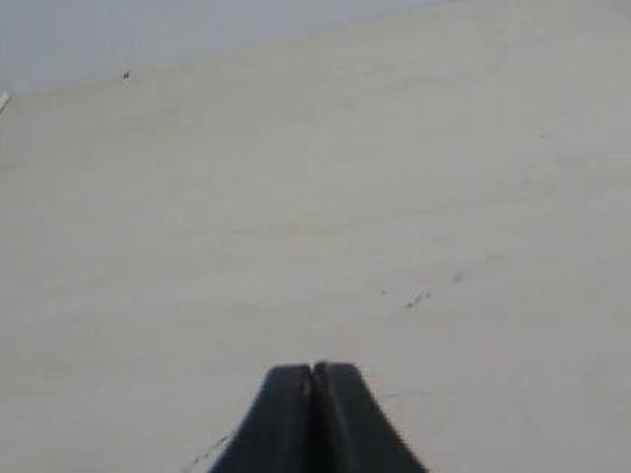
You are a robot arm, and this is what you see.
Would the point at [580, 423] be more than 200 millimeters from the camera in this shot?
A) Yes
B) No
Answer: A
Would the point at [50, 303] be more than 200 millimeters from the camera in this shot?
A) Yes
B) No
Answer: A
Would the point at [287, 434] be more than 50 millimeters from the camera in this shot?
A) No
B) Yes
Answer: B
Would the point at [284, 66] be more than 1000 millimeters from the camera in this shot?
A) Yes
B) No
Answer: B
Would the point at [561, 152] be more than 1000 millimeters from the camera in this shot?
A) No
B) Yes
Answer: A
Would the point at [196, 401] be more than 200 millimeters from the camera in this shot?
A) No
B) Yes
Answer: B
